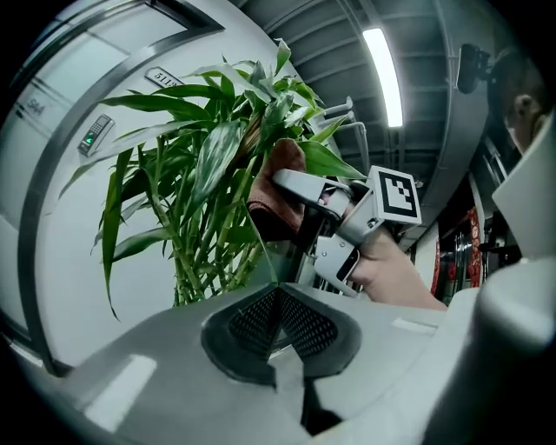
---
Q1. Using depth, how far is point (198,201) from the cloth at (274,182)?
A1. About 9.7 cm

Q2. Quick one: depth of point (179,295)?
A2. About 25.0 cm

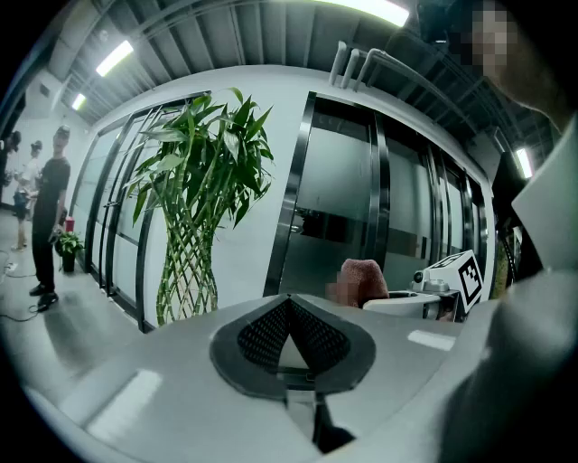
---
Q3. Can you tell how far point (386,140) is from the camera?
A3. About 106.1 cm

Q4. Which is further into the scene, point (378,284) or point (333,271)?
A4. Point (333,271)

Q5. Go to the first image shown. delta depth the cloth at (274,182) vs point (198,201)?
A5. About 4.9 cm

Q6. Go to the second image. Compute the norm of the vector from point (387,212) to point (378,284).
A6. About 104.5 cm

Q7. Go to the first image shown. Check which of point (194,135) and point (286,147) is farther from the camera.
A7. Point (194,135)

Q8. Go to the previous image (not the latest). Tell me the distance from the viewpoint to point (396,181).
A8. About 11.5 cm

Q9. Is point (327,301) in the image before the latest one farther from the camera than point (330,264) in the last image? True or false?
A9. False

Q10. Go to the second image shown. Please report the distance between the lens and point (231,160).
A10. About 50.2 cm

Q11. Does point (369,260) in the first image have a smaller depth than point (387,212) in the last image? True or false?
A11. True

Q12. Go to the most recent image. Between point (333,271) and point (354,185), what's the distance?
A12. About 69.6 cm

